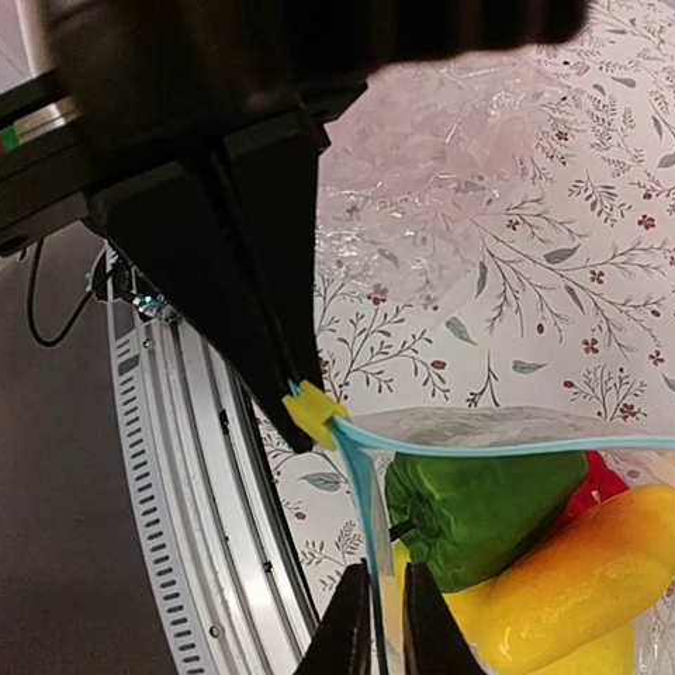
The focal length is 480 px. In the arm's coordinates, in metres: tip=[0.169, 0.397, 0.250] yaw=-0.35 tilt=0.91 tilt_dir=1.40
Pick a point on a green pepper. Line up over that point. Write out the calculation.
Green pepper: pixel (487, 533)
Where the gripper would land: (463, 555)
Offset right in the image ~ 0.020 m
Offset up in the image ~ 0.012 m
Image right, in the arm's axes = (cos(yaw), sin(yaw)) = (cos(-0.35), sin(-0.35)) = (0.939, -0.343)
Image up, in the arm's axes = (-sin(yaw), cos(yaw)) = (0.343, 0.939)
Move = offset right * image right + offset up * image up = 0.020 * (0.939, -0.343) + 0.012 * (0.343, 0.939) = (0.023, 0.004) m
Target = tip + move = (0.169, 0.397) + (0.023, 0.004) = (0.192, 0.401) m
Distance to move = sqrt(0.023**2 + 0.004**2) = 0.023 m
Lined up already (within 0.02 m)? 0.023 >= 0.02, so no
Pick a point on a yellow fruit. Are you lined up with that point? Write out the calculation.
Yellow fruit: pixel (606, 568)
Where the gripper would land: (463, 555)
Offset right in the image ~ 0.069 m
Offset up in the image ~ -0.010 m
Image right, in the arm's axes = (cos(yaw), sin(yaw)) = (cos(-0.35), sin(-0.35)) = (0.939, -0.343)
Image up, in the arm's axes = (-sin(yaw), cos(yaw)) = (0.343, 0.939)
Move = offset right * image right + offset up * image up = 0.069 * (0.939, -0.343) + (-0.010) * (0.343, 0.939) = (0.061, -0.033) m
Target = tip + move = (0.169, 0.397) + (0.061, -0.033) = (0.230, 0.364) m
Distance to move = sqrt(0.061**2 + (-0.033)**2) = 0.069 m
Lined up (within 0.02 m)? 0.069 >= 0.02, so no
